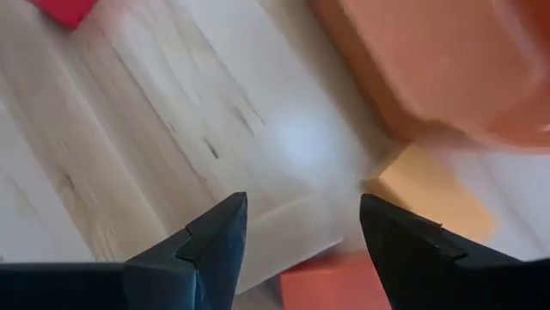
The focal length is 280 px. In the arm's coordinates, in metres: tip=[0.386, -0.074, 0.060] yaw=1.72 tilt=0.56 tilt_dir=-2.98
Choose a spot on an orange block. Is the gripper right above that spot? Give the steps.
Orange block: pixel (430, 200)
Where the gripper would land: (296, 206)
Gap right in the image ≈ 0.068 m
Gap up in the image ≈ 0.002 m
Image right, in the arm's axes = (cos(yaw), sin(yaw)) = (cos(1.72), sin(1.72)) = (-0.149, 0.989)
Image up, in the arm's axes = (-sin(yaw), cos(yaw)) = (-0.989, -0.149)
Move = gap right * image right + gap up * image up = 0.068 * (-0.149, 0.989) + 0.002 * (-0.989, -0.149) = (-0.012, 0.067) m
Goal = tip + move = (0.386, -0.074) + (-0.012, 0.067) = (0.374, -0.007) m
Length of the move = sqrt((-0.012)^2 + 0.067^2) = 0.068 m
Lined up (within 0.02 m)? 0.068 >= 0.02, so no
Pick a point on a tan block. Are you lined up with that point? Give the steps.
Tan block: pixel (288, 226)
Where the gripper would land: (296, 206)
Gap right in the image ≈ -0.005 m
Gap up in the image ≈ -0.012 m
Image right, in the arm's axes = (cos(yaw), sin(yaw)) = (cos(1.72), sin(1.72)) = (-0.149, 0.989)
Image up, in the arm's axes = (-sin(yaw), cos(yaw)) = (-0.989, -0.149)
Move = gap right * image right + gap up * image up = -0.005 * (-0.149, 0.989) + (-0.012) * (-0.989, -0.149) = (0.013, -0.003) m
Goal = tip + move = (0.386, -0.074) + (0.013, -0.003) = (0.399, -0.077) m
Length of the move = sqrt(0.013^2 + (-0.003)^2) = 0.013 m
Lined up (within 0.02 m)? 0.013 < 0.02, so yes
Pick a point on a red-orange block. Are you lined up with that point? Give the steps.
Red-orange block: pixel (335, 282)
Where the gripper would land: (296, 206)
Gap right in the image ≈ 0.019 m
Gap up in the image ≈ -0.039 m
Image right, in the arm's axes = (cos(yaw), sin(yaw)) = (cos(1.72), sin(1.72)) = (-0.149, 0.989)
Image up, in the arm's axes = (-sin(yaw), cos(yaw)) = (-0.989, -0.149)
Move = gap right * image right + gap up * image up = 0.019 * (-0.149, 0.989) + (-0.039) * (-0.989, -0.149) = (0.036, 0.025) m
Goal = tip + move = (0.386, -0.074) + (0.036, 0.025) = (0.422, -0.049) m
Length of the move = sqrt(0.036^2 + 0.025^2) = 0.044 m
Lined up (within 0.02 m)? 0.044 >= 0.02, so no
